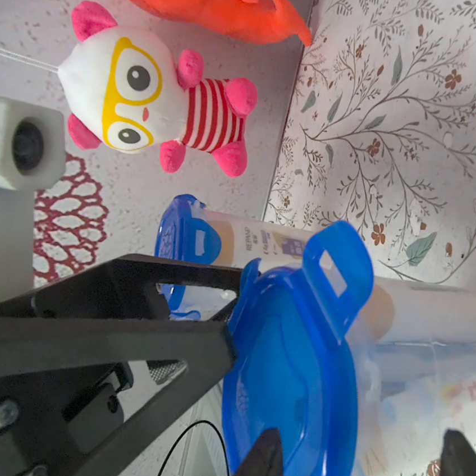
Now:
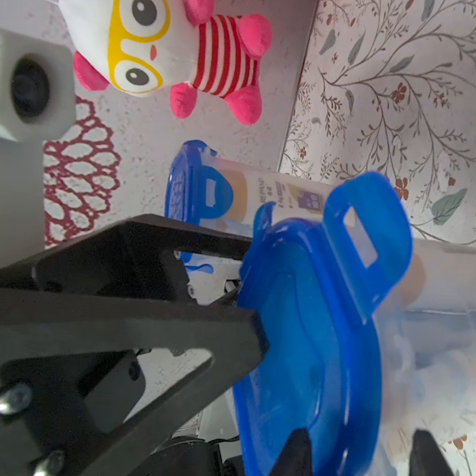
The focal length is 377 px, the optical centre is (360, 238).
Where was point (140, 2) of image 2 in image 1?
[135, 70]
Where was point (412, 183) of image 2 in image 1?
[388, 228]
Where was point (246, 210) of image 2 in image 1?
[233, 257]
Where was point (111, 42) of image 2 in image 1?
[106, 106]
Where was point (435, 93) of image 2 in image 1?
[406, 148]
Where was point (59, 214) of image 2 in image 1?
[44, 268]
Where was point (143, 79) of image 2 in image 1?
[135, 138]
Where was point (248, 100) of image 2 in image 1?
[234, 154]
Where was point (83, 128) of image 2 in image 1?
[73, 184]
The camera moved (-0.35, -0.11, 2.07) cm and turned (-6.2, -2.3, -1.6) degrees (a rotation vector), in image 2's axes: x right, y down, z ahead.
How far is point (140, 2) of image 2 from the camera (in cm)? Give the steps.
In image 1: (135, 70)
Lens distortion: small, but non-square pixels can throw off triangulation
Depth ≈ 34.3 cm
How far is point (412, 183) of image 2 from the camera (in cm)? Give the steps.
In image 1: (388, 228)
Lens distortion: small
Corrected for the turn = (388, 228) rotated by (6.2, 2.3, 1.6) degrees = (404, 188)
Parallax in x = 404 - 412 = -8 px, too small to triangulate
Depth ≈ 29.1 cm
